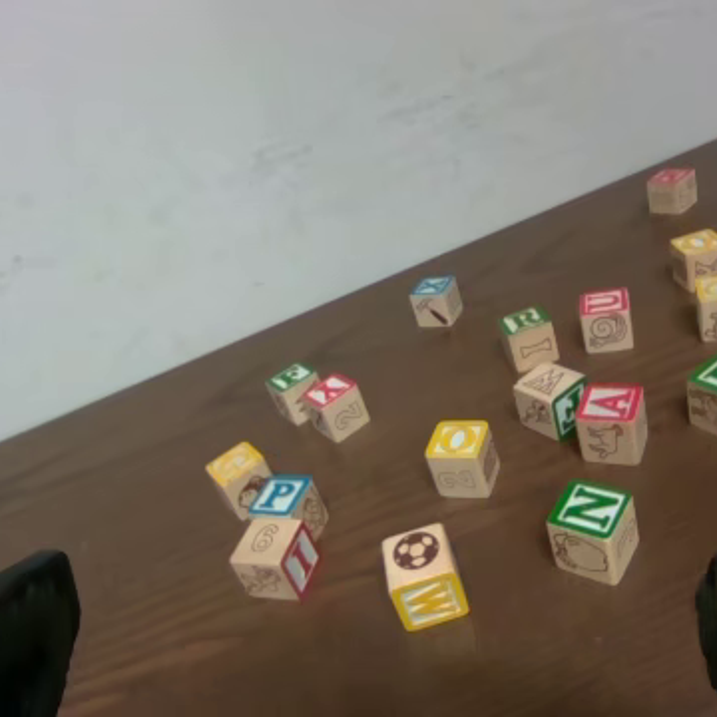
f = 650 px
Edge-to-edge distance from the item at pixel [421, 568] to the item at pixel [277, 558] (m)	0.052
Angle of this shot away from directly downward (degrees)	62
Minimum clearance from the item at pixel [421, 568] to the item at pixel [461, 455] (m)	0.049
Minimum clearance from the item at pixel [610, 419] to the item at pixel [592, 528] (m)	0.044
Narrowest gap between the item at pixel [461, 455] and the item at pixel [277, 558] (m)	0.071
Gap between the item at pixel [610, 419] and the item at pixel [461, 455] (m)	0.044
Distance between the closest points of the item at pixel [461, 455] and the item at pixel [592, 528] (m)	0.056
